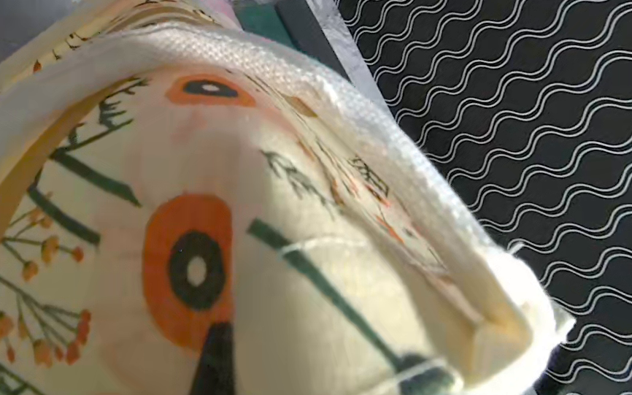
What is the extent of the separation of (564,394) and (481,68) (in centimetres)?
46.6

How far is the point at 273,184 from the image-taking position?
0.322 feet

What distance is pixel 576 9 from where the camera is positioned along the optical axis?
67.3 cm

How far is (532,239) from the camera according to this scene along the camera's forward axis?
81.3 centimetres

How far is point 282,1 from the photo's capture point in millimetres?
730

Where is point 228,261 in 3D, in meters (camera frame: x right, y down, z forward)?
(-0.017, 0.011, 0.097)

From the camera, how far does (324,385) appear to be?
81 millimetres

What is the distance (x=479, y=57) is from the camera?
0.783m

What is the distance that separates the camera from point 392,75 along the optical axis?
90.1 centimetres

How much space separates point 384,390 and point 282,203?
3.3 cm

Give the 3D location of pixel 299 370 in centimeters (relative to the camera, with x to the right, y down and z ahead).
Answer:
(-0.3, 2.3, 8.2)

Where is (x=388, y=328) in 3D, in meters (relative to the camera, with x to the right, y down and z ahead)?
(0.011, 0.019, 0.091)

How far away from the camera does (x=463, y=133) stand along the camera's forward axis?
83.8 centimetres

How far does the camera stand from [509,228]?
0.834 m
